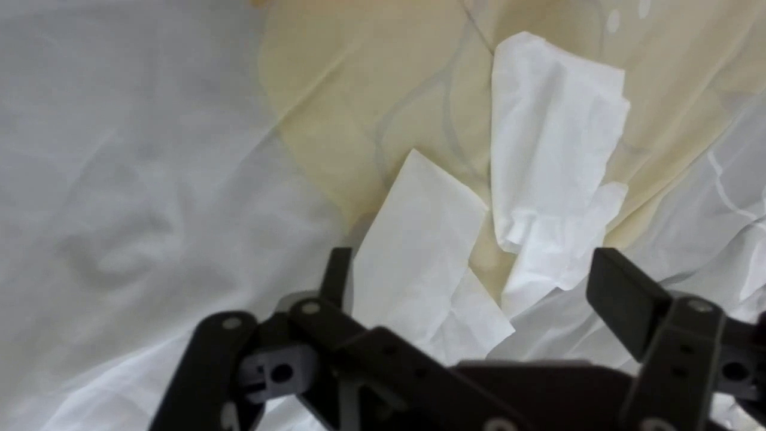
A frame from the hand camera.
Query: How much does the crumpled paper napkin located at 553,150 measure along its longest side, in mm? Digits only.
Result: 137
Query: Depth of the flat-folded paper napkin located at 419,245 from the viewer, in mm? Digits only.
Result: 236
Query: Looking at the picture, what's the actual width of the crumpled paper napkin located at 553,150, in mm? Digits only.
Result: 60
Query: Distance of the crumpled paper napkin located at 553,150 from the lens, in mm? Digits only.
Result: 232
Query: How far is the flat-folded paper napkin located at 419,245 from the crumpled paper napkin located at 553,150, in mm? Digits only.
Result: 87
